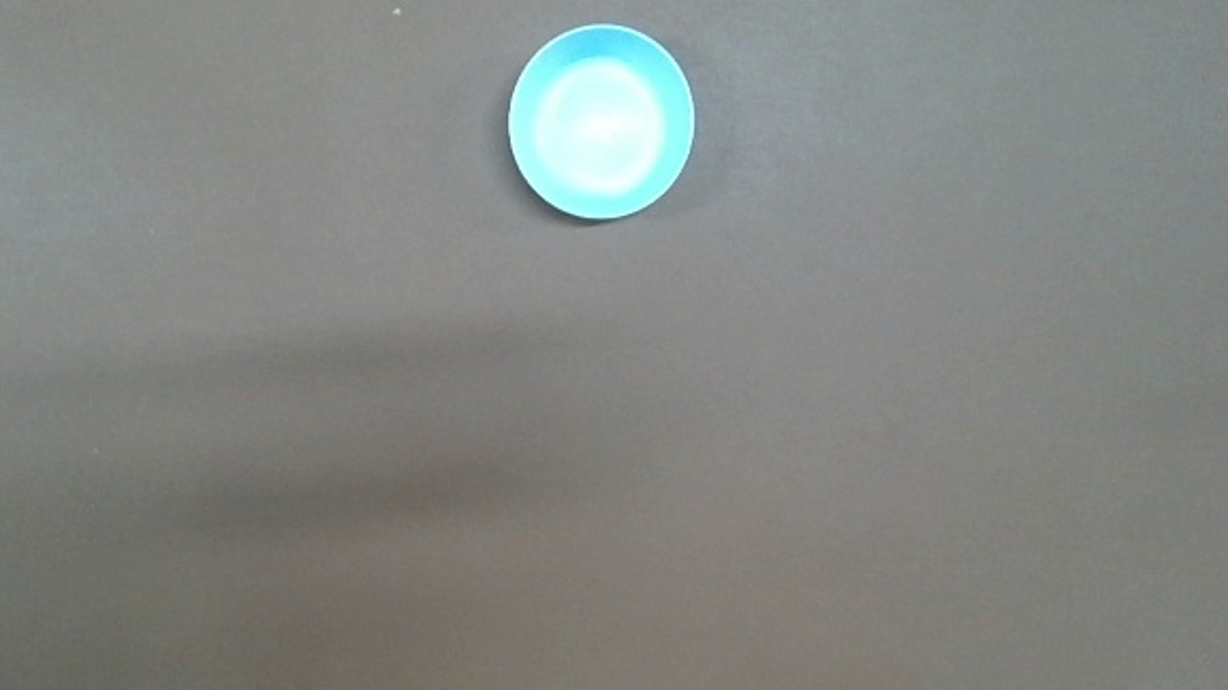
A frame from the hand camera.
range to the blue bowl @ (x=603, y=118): 56.6 cm
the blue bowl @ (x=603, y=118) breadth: 12.5 cm
